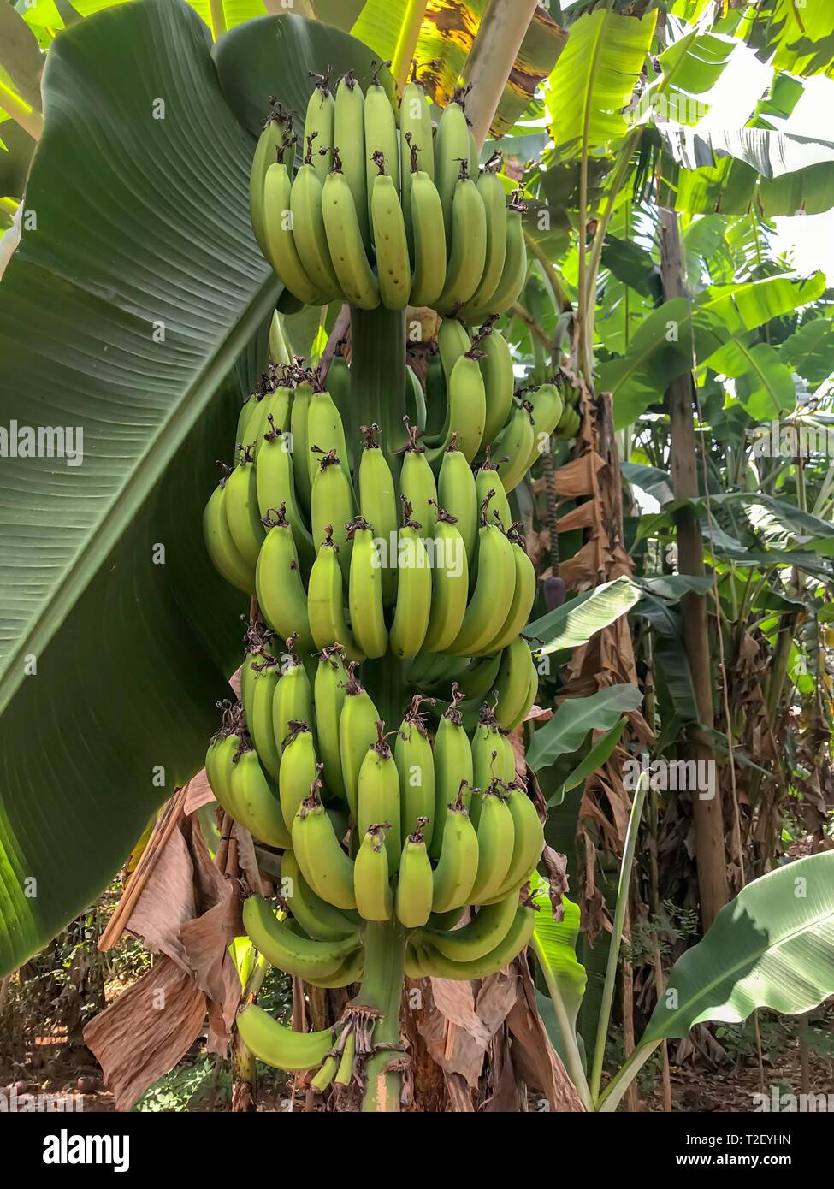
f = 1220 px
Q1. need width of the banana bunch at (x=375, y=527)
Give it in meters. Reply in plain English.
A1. Best guess: 0.37 m.

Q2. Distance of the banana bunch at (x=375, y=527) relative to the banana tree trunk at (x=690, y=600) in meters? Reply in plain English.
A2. Looks like 2.15 m.

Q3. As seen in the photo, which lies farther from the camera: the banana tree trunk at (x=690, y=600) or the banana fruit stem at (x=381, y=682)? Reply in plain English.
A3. the banana tree trunk

